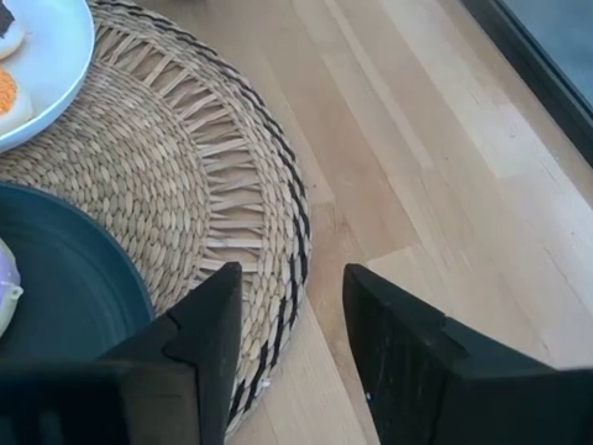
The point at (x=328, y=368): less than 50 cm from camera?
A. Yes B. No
A.

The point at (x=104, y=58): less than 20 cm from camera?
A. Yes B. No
B.

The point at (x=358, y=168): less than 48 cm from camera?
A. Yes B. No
A.

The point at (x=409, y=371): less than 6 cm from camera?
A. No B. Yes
A.

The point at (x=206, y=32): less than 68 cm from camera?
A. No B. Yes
B.

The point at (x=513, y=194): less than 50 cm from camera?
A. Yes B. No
A.

